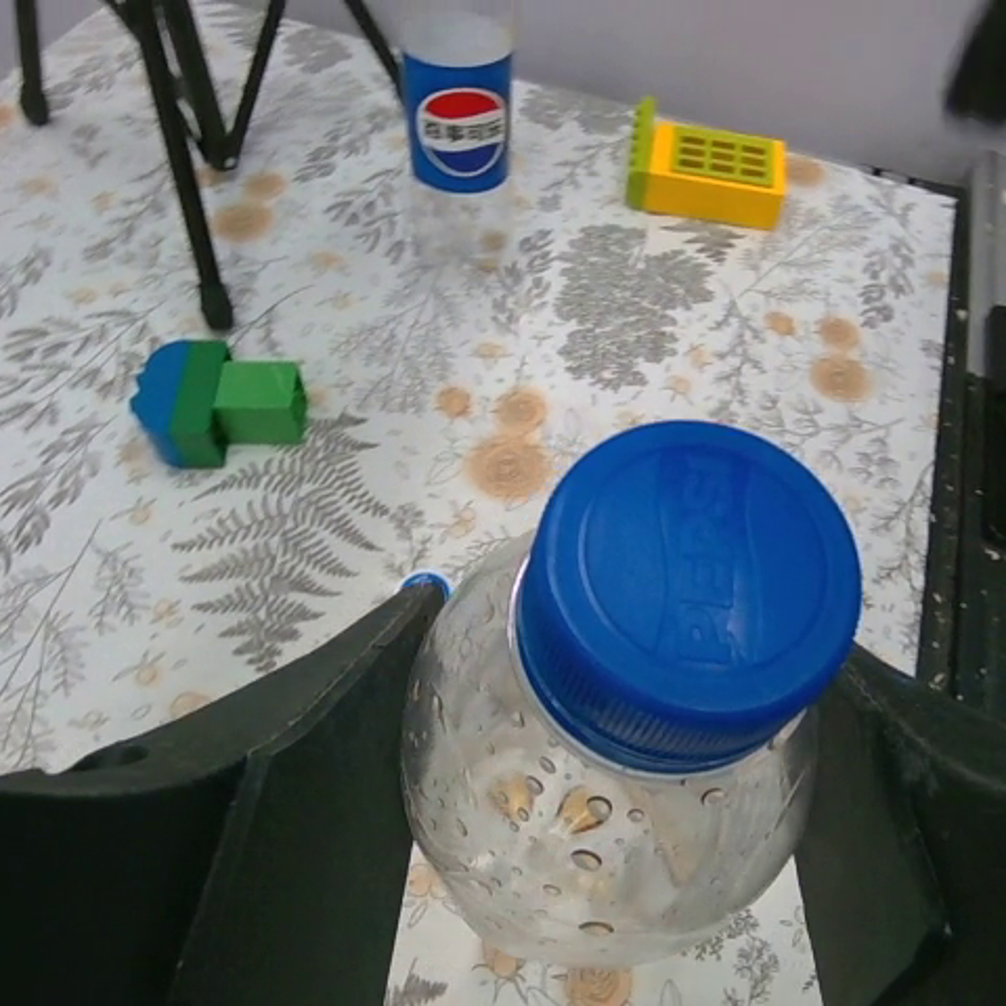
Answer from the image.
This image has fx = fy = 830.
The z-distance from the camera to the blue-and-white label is 43.9 centimeters.
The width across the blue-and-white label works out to 5.6 centimeters.
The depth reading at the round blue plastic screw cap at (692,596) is 6.8 centimeters.
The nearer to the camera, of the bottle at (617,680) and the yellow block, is the bottle.
